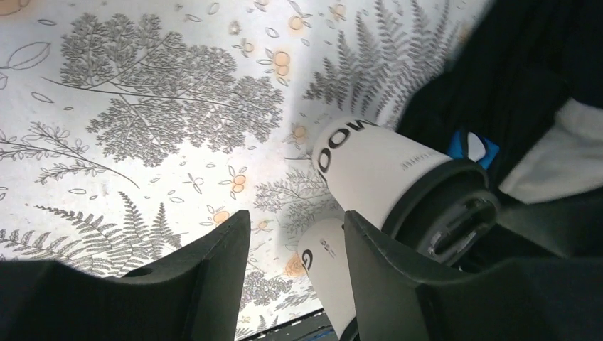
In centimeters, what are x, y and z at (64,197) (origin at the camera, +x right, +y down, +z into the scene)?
(-14.6, 1.5, 18.5)

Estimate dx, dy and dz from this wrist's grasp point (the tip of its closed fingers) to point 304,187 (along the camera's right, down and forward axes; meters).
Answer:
(0.004, -0.006, 0.132)

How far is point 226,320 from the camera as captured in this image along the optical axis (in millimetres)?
98

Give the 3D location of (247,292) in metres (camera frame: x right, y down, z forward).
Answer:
(-0.059, 0.125, 0.322)

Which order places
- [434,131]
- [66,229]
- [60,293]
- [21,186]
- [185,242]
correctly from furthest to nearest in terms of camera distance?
[434,131]
[185,242]
[66,229]
[21,186]
[60,293]

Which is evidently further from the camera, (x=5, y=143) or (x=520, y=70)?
(x=520, y=70)

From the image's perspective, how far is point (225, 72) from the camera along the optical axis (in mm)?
193

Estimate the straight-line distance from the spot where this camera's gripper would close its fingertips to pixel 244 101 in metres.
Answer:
0.098

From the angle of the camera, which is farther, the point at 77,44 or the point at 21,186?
the point at 21,186

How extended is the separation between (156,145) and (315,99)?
0.388 feet

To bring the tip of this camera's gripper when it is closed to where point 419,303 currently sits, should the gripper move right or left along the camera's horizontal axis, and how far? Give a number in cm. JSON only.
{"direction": "right", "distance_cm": 2.3}

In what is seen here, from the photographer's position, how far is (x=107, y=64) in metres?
0.161

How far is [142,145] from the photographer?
0.192m

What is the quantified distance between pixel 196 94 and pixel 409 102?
0.635ft

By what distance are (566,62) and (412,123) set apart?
0.501ft

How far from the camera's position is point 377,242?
3.89 inches

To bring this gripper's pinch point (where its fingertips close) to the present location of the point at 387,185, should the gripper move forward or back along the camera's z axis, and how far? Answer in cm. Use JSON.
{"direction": "forward", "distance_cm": 3.5}

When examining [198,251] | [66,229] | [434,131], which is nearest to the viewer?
[198,251]

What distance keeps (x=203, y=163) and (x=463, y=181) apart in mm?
171

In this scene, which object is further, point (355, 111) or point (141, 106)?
point (355, 111)

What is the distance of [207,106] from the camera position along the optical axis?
19.9 cm

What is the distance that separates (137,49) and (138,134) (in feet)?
0.166

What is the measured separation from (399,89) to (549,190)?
20.7 cm

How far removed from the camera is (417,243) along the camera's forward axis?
0.567ft

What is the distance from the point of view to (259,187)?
25.6 cm

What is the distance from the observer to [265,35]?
0.633ft

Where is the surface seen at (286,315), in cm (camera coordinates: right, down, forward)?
(-2.1, 18.0, 38.7)
